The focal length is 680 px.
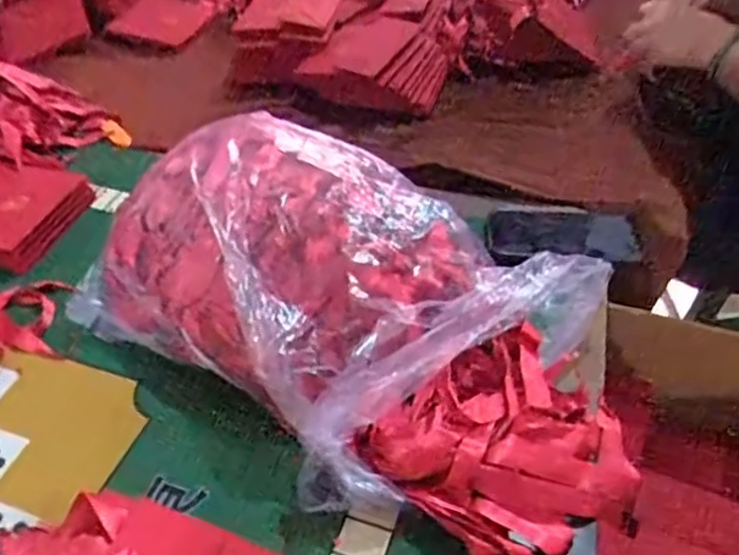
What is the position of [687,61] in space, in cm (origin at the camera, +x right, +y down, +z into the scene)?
(41.9, -28.4, 89.9)

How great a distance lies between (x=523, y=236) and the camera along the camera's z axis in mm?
793

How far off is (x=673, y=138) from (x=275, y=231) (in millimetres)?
678

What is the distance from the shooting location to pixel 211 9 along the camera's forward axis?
3.859 feet

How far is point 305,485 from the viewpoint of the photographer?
1.697 feet

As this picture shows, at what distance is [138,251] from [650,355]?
60.0cm

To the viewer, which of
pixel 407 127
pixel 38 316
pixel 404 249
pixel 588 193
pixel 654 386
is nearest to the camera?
pixel 404 249

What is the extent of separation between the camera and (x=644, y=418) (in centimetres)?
85.0

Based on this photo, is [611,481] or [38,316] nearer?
[611,481]

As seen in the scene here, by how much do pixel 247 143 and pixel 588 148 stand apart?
1.884ft

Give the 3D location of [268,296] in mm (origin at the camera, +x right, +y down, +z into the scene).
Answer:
(-83, 16, 560)

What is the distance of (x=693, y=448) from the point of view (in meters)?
0.843

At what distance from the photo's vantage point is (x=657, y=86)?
935 millimetres

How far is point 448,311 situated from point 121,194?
461 millimetres

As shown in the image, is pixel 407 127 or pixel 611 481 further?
pixel 407 127

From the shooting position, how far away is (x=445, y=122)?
3.153ft

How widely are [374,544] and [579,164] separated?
0.708 metres

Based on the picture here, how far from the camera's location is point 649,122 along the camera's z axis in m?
0.980

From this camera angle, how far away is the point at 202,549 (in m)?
0.487

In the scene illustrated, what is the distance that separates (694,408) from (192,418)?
61.1 centimetres

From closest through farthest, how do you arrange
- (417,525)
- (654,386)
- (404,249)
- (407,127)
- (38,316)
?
(417,525) → (404,249) → (38,316) → (654,386) → (407,127)

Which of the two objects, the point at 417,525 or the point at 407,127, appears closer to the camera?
the point at 417,525

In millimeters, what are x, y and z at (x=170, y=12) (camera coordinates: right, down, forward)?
(-312, -415, 1096)
